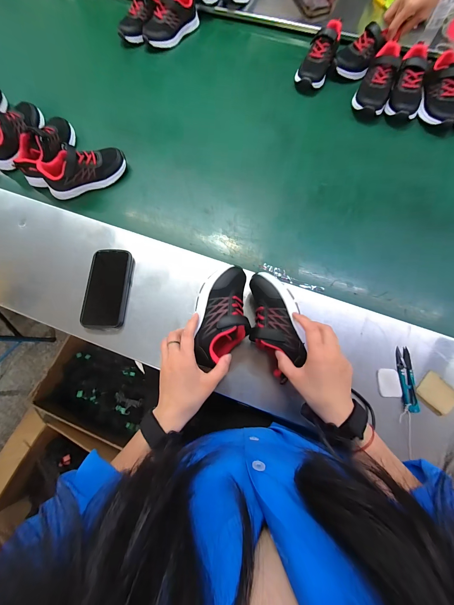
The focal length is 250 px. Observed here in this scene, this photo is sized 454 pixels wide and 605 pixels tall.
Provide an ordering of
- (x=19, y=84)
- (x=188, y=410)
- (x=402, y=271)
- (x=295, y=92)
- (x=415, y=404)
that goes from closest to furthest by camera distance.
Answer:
(x=188, y=410)
(x=415, y=404)
(x=402, y=271)
(x=295, y=92)
(x=19, y=84)

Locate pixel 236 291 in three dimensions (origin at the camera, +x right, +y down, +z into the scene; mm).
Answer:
(17, -20, 428)

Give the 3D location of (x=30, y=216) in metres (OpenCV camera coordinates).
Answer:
(-0.432, -0.189, 0.540)

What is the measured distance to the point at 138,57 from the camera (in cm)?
73.6

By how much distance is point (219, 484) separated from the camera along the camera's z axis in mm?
199

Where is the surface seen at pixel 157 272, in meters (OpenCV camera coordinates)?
(-0.144, -0.063, 0.508)

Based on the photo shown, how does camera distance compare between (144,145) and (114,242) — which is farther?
(144,145)

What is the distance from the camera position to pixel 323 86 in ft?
2.159

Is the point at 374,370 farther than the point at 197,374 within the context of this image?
Yes

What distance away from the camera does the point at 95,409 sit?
0.936 m

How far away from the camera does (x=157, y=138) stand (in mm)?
624

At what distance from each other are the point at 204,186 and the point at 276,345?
41.8 centimetres

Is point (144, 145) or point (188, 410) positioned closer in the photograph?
point (188, 410)

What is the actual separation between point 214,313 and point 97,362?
81.9cm

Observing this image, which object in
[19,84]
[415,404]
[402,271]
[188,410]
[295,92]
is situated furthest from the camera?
[19,84]

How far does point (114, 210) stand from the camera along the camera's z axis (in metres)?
0.580

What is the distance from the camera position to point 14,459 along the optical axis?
85.7cm

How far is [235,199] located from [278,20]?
69.0 cm

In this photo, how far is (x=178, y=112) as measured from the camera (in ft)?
2.116

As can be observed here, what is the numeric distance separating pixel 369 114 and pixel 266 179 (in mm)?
325

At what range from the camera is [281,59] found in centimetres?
71.3

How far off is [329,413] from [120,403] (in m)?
0.863

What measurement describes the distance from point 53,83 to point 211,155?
0.623 meters
